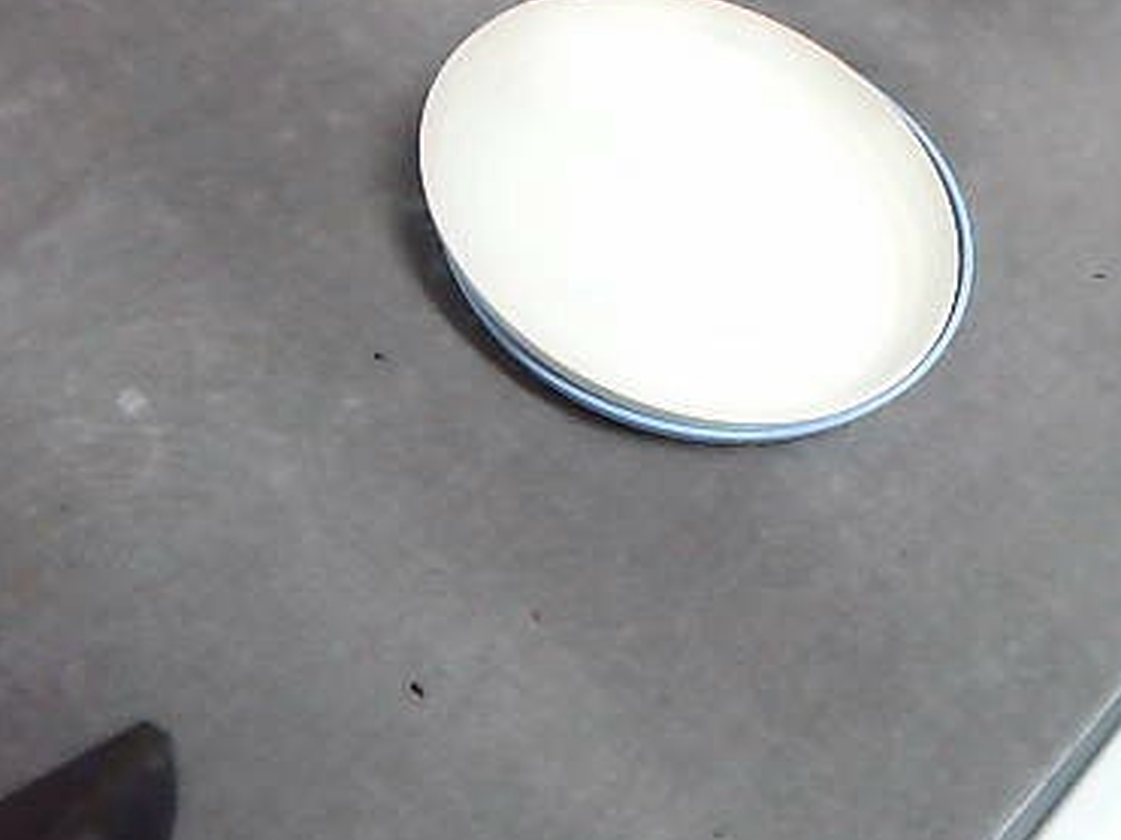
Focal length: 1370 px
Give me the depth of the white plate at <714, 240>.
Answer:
51.4 cm.
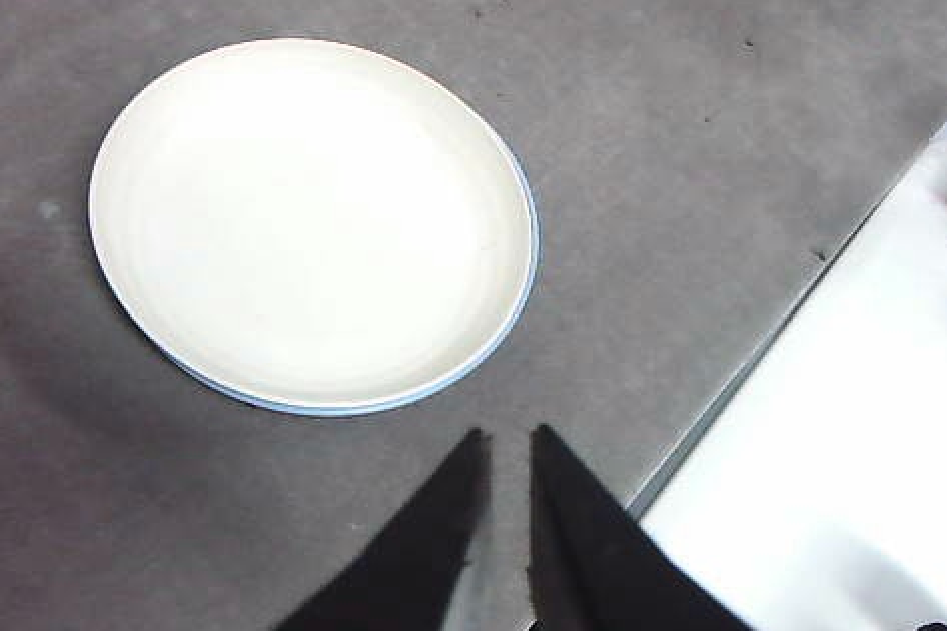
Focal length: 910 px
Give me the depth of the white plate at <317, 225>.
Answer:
45.4 cm.
